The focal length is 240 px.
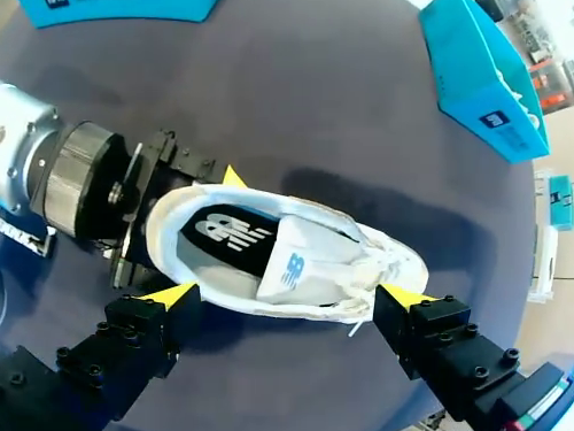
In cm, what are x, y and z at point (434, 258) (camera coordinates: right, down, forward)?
(22.6, 6.9, 32.0)

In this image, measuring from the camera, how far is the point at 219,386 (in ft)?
0.740

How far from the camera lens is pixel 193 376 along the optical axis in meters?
0.218

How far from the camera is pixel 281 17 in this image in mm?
262

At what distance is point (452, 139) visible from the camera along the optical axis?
0.346 meters

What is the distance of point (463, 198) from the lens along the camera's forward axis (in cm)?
34.8

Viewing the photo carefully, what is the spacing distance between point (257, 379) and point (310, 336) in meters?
0.085

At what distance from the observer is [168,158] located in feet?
0.558

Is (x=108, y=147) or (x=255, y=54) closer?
(x=108, y=147)

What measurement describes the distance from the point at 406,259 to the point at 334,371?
0.627 feet

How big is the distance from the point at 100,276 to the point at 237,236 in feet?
0.539

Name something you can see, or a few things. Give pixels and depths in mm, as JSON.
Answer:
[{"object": "shoe", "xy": [285, 251], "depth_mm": 163}]

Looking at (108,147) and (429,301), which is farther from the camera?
(108,147)

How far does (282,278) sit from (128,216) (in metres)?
0.122

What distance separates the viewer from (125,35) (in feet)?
0.655

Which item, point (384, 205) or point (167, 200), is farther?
point (384, 205)

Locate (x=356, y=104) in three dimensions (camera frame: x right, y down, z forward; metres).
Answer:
(0.092, -0.146, 0.287)

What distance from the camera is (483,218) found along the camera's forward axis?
0.371 metres
